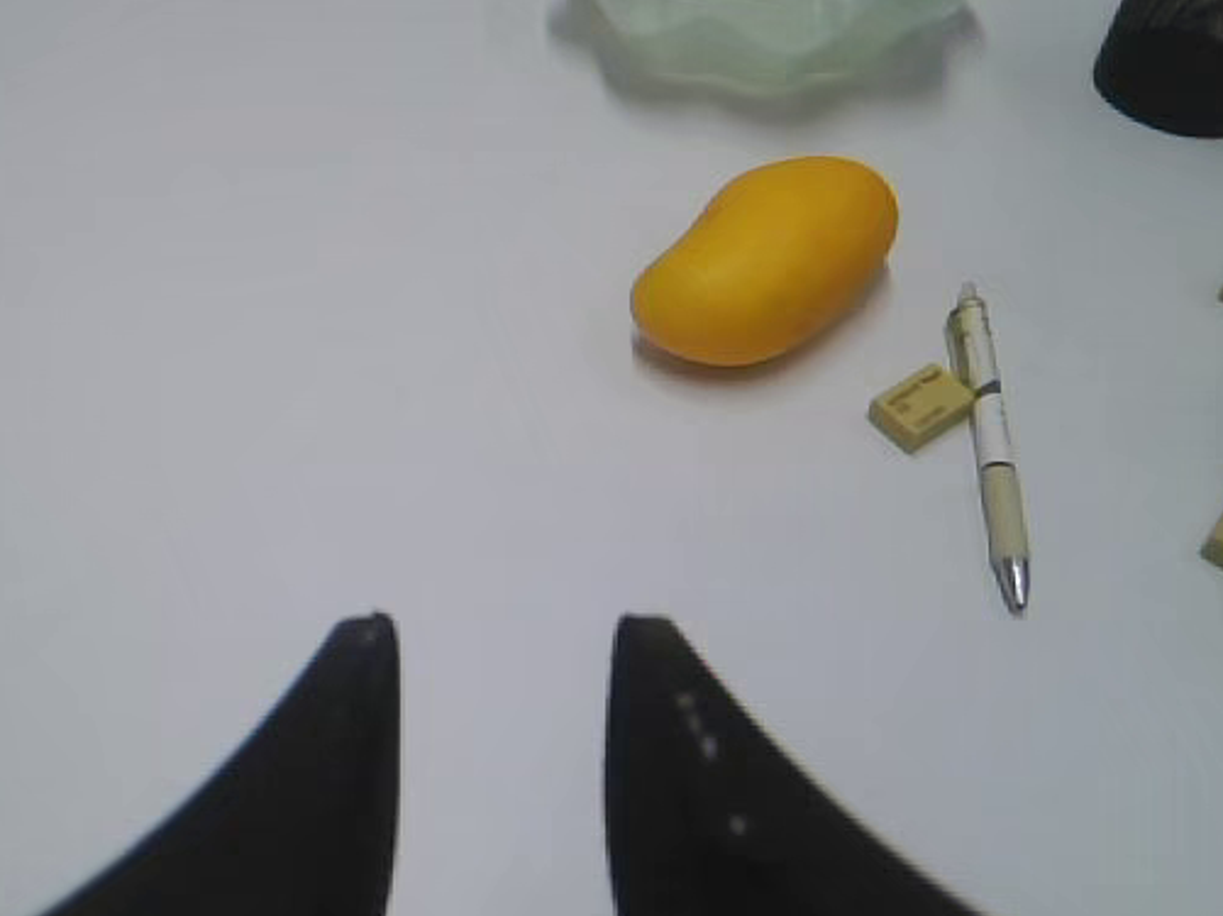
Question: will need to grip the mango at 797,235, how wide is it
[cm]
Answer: 6.4 centimetres

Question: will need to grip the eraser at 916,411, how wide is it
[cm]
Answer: 2.2 centimetres

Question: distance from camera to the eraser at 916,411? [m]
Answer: 0.432 metres

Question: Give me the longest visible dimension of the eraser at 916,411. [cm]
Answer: 3.4 centimetres

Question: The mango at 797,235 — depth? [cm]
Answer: 43.7 centimetres

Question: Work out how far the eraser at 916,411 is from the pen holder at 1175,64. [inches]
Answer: 9.1 inches

